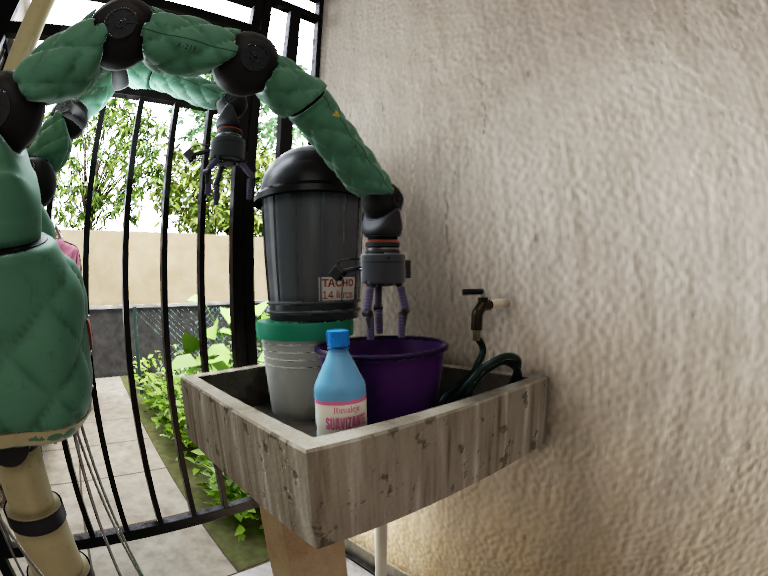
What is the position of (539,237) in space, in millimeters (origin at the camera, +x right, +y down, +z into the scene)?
(351, -114, 803)

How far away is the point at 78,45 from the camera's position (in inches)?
11.01

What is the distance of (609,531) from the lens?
0.64m

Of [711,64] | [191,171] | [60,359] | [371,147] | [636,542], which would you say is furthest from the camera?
[191,171]

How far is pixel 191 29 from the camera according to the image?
363 mm

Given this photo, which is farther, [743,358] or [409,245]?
[409,245]

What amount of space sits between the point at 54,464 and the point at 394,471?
2.62m

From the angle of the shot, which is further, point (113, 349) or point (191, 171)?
point (191, 171)

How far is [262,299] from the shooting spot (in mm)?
6088

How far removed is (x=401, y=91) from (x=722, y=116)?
2.989 feet

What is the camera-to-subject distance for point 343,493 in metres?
0.48

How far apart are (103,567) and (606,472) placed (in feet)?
5.97

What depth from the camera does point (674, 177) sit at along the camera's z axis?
574mm

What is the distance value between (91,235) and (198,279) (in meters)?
4.64

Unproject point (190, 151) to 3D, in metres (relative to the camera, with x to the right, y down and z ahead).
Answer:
(-0.445, -0.314, 0.755)

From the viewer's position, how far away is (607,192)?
2.238 feet

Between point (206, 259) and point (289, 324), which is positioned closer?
point (289, 324)

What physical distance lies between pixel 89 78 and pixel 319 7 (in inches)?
58.89

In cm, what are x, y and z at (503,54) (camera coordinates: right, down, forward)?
(31.3, -61.2, 83.0)

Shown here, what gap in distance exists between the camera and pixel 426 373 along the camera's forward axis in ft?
2.25

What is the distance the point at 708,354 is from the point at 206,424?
1.04 m

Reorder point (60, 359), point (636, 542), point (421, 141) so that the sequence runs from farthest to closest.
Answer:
point (421, 141) → point (636, 542) → point (60, 359)

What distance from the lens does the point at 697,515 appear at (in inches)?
19.73
